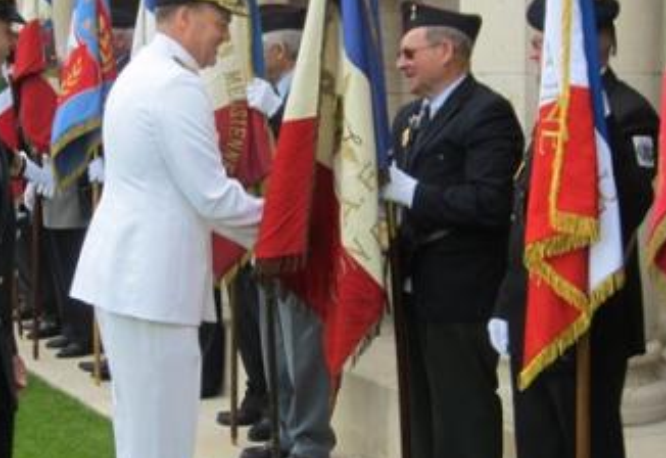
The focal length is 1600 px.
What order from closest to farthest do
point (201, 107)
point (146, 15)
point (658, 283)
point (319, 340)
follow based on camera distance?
point (658, 283) → point (201, 107) → point (319, 340) → point (146, 15)

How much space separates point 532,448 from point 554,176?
94cm

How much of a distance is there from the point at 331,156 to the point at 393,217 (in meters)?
0.31

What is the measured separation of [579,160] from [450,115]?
92cm

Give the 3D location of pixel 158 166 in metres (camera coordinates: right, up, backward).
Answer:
(-0.58, 0.21, -5.28)

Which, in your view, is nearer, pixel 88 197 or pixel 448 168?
pixel 448 168

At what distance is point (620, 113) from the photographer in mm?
4933

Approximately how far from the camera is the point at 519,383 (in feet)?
16.0

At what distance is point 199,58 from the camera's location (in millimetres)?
5451

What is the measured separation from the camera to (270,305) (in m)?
6.41

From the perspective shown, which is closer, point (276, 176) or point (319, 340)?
point (276, 176)

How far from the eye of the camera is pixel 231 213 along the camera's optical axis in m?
5.37

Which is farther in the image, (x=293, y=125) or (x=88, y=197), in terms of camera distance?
(x=88, y=197)

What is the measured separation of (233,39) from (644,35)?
2.24 metres

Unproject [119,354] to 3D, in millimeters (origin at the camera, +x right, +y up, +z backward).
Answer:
(-724, -426, -5402)

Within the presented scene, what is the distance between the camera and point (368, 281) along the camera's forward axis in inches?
211

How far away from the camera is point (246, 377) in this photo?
330 inches

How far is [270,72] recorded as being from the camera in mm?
7516

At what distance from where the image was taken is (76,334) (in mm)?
9794

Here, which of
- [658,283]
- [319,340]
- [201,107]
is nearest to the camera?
[658,283]

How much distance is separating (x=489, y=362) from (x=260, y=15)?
263cm

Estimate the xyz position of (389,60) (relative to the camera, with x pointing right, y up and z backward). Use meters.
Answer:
(0.59, 1.79, -16.99)

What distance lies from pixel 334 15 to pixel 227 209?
0.80m
